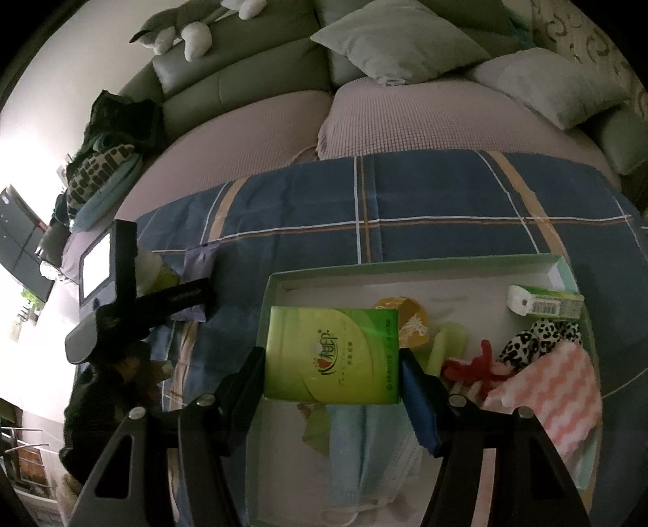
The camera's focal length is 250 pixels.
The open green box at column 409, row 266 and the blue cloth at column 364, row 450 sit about fifteen centimetres from each other.
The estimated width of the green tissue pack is six centimetres.
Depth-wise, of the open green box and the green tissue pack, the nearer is the green tissue pack.
